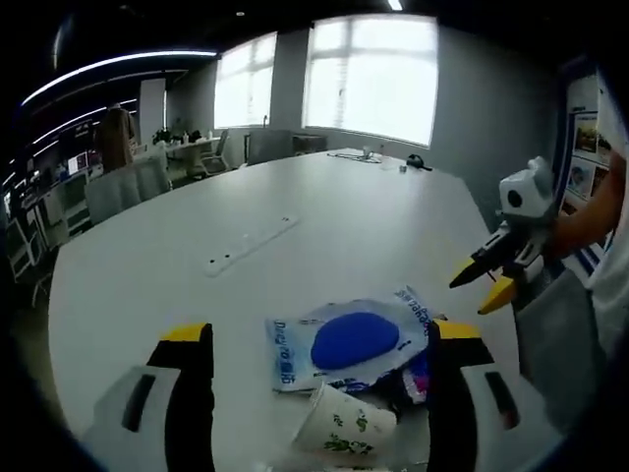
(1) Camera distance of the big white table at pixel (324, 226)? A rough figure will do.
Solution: 21 in
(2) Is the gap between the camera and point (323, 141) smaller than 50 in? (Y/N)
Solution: N
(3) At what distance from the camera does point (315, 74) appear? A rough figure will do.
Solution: 88 in
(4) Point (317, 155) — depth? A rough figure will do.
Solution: 57 in
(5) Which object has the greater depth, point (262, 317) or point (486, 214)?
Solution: Point (486, 214)
